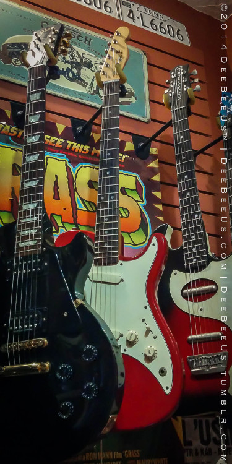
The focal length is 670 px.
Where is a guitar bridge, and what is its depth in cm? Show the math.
Location: (208, 363)
Edges: (189, 365), (227, 360)
Apparent size = √((227 - 189)² + (365 - 360)²) = 38 px
True size ≈ 9.0 cm
Distance from the camera = focal length × true size / apparent size = 670 × 9.0 / 38 = 158.7 cm
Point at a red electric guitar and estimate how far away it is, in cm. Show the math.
Location: (127, 278)
Edges: (117, 30), (148, 423)
Apparent size = √((148 - 117)² + (423 - 30)²) = 394 px
True size ≈ 90.9 cm
Distance from the camera = focal length × true size / apparent size = 670 × 90.9 / 394 = 154.6 cm
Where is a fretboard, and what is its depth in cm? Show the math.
Location: (32, 166)
Edges: (28, 253), (38, 66)
Apparent size = √((38 - 28)² + (253 - 66)²) = 187 px
True size ≈ 45.2 cm
Distance from the camera = focal length × true size / apparent size = 670 × 45.2 / 187 = 161.9 cm
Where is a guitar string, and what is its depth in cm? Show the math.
Location: (18, 269)
Edges: (15, 363), (28, 86)
Apparent size = √((28 - 15)² + (363 - 86)²) = 277 px
True size ≈ 60.6 cm
Distance from the camera = focal length × true size / apparent size = 670 × 60.6 / 277 = 146.6 cm
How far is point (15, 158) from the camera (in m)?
1.820
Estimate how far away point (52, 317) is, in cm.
142.4
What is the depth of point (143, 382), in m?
1.497
